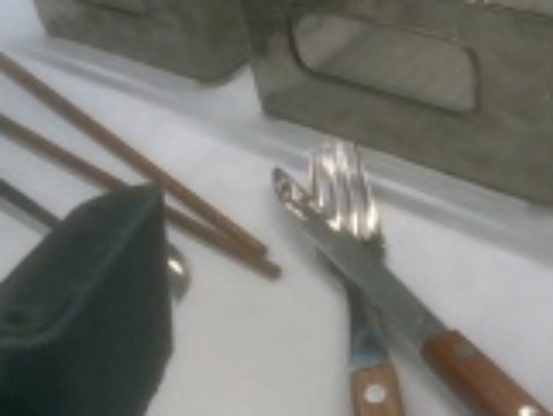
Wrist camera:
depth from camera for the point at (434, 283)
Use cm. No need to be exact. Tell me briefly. The camera is 25 centimetres from the point at (434, 283).
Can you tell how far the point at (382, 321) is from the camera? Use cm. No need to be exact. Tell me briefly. Roughly 23 centimetres from the viewpoint.
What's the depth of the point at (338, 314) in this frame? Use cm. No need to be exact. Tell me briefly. The point at (338, 314) sits about 24 centimetres away.
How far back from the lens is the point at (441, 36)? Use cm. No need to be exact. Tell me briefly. It's roughly 25 centimetres from the lens.
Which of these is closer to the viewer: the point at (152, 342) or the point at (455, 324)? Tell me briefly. The point at (152, 342) is nearer the lens.
